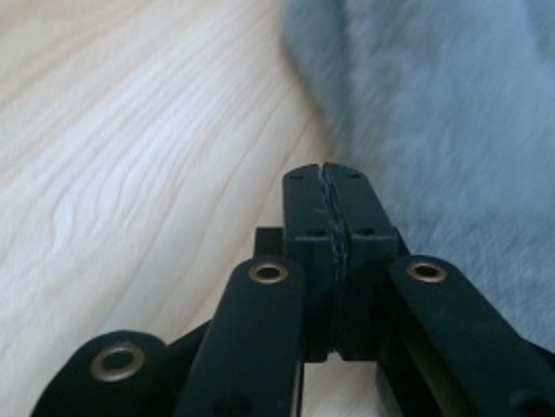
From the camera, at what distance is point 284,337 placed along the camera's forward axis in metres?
0.06

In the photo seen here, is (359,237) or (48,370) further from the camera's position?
(48,370)

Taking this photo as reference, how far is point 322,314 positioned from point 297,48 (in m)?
0.15

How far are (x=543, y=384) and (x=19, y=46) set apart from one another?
21.7 centimetres

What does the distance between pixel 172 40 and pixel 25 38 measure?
0.06 m

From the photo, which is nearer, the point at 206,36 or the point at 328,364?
the point at 328,364

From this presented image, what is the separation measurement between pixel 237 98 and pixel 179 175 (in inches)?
1.75

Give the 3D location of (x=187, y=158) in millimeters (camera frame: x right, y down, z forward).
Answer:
(-37, -20, 186)

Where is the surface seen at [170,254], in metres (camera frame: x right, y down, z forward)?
(-0.040, 0.017, 0.171)

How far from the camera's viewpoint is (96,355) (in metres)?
0.06

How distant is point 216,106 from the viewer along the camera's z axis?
0.20 meters

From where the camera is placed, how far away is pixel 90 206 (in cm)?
17.3

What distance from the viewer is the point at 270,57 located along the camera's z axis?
0.21 meters

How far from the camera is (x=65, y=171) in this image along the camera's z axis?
0.18 metres

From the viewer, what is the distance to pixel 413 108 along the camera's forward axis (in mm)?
179

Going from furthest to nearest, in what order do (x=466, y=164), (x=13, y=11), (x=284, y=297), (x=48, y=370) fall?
(x=13, y=11) → (x=466, y=164) → (x=48, y=370) → (x=284, y=297)

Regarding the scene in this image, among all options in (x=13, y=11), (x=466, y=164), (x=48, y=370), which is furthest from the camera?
(x=13, y=11)

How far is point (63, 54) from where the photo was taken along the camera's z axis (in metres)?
0.19

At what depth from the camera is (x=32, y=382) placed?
15.0 centimetres

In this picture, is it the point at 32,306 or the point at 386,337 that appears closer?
the point at 386,337

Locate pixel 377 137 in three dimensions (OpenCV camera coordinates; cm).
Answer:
(4.0, -2.8, 17.9)

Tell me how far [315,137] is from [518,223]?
0.292 feet

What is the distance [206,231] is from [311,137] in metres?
0.06
